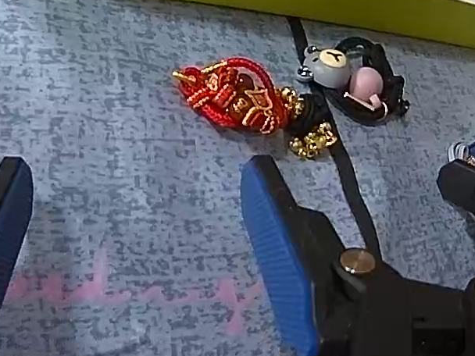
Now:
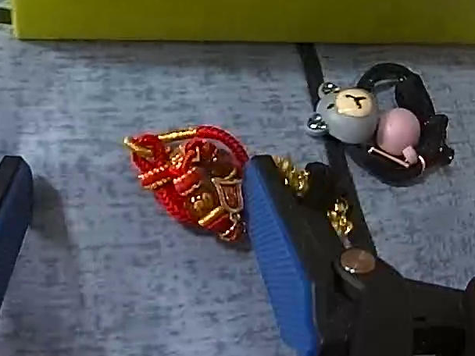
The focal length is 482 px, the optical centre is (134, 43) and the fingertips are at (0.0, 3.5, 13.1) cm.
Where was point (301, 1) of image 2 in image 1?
out of view
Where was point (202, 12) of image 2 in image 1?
out of view
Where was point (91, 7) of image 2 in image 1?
out of view
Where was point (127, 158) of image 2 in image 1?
[169, 78]
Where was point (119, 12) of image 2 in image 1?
out of view
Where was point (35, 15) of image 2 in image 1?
out of view
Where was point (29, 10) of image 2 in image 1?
out of view
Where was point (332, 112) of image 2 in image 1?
[316, 63]
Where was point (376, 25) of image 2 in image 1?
[349, 10]
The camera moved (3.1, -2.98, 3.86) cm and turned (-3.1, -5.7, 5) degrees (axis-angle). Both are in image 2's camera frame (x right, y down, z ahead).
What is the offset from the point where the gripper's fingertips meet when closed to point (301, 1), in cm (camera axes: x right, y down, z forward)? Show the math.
In image 1: out of view, so can't triangulate
Depth by eye ≈ 13.8 cm
Right of the camera ≈ 5.0 cm
Down from the camera ≈ -1.3 cm
From the fingertips = (right, down, depth) - fingertips = (5.0, -1.3, 13.8) - (0.0, 3.5, 13.1) = (5.0, -4.8, 0.7) cm
Between the fingers? no
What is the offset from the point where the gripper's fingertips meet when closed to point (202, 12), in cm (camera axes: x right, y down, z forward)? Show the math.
In image 1: out of view, so can't triangulate
Depth by eye ≈ 14.0 cm
Right of the camera = (x - centre x) · depth / focal length = (202 - 134) · 14.0 / 482 = 2.0 cm
Down from the camera = (y - centre y) · depth / focal length = (12 - 43) · 14.0 / 482 = -0.9 cm
From the fingertips = (right, down, depth) - fingertips = (2.0, -0.9, 14.0) - (0.0, 3.5, 13.1) = (2.0, -4.4, 0.9) cm
Between the fingers? no
